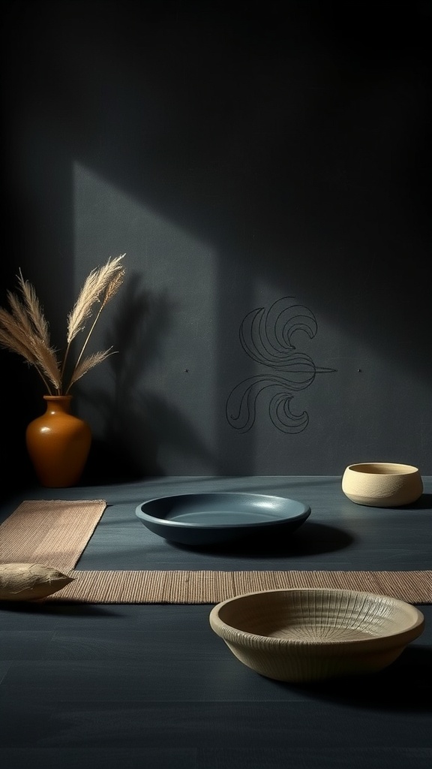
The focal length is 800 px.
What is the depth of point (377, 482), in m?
3.104
